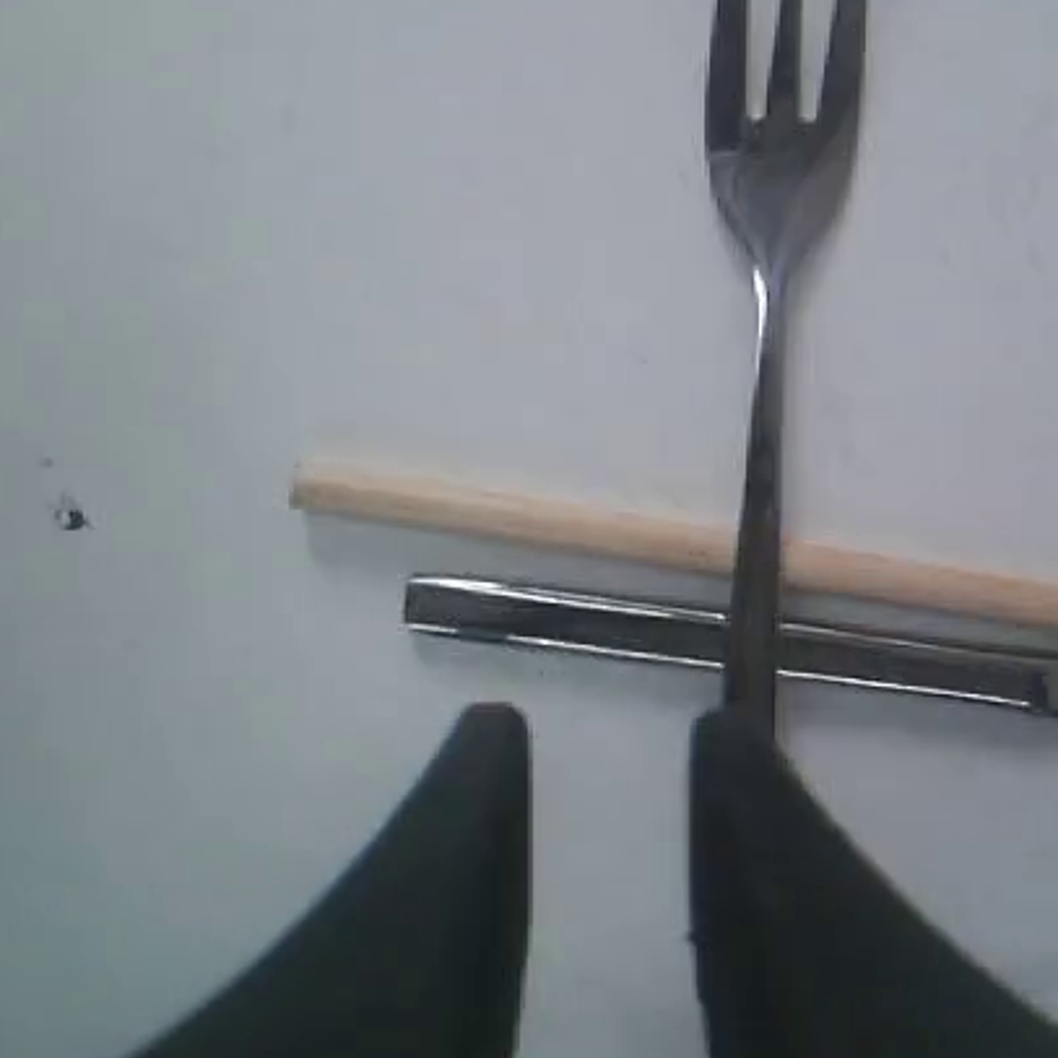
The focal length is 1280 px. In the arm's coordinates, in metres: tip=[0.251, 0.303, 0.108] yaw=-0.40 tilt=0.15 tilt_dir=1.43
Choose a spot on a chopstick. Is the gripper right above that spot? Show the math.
Chopstick: at (895, 578)
Where the gripper would land: (613, 610)
Gap right in the image ≈ 0.049 m
Gap up in the image ≈ 0.008 m
Image right, in the arm's axes = (cos(yaw), sin(yaw)) = (cos(-0.40), sin(-0.40)) = (0.921, -0.389)
Image up, in the arm's axes = (-sin(yaw), cos(yaw)) = (0.389, 0.921)
Move = gap right · image right + gap up · image up = 0.049 · (0.921, -0.389) + 0.008 · (0.389, 0.921) = (0.048, -0.012) m
New position = tip + move = (0.251, 0.303) + (0.048, -0.012) = (0.299, 0.291) m
Length of the move = √(0.048² + (-0.012)²) = 0.049 m
Lined up (within 0.02 m)? 0.049 ≥ 0.02, so no
